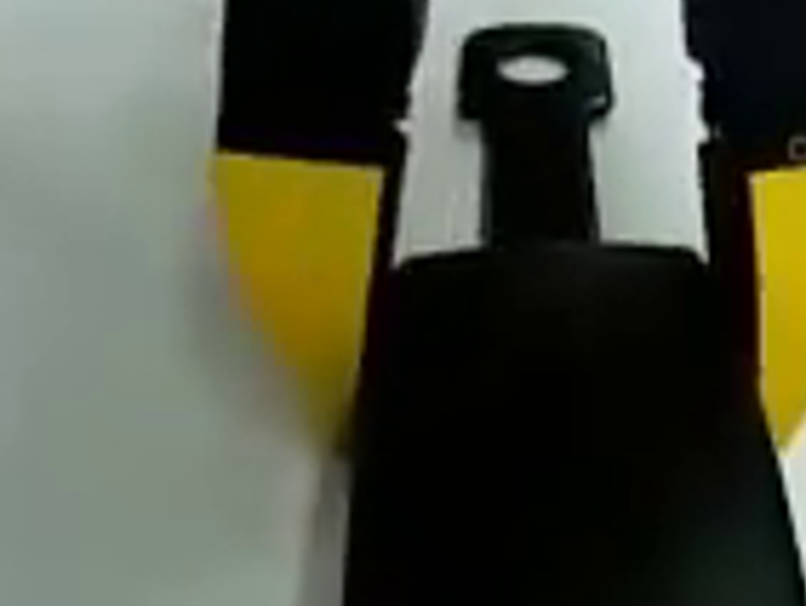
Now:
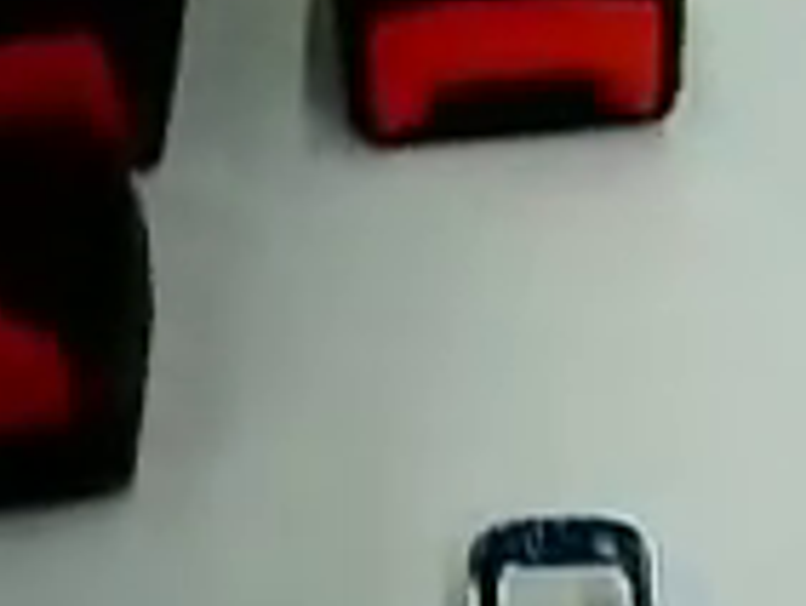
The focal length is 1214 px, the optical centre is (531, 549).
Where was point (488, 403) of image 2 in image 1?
out of view
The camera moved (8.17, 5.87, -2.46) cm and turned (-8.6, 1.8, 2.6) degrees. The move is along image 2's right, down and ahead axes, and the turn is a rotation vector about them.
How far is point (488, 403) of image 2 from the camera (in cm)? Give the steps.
In image 1: out of view, so can't triangulate
Estimated depth ≈ 16.4 cm
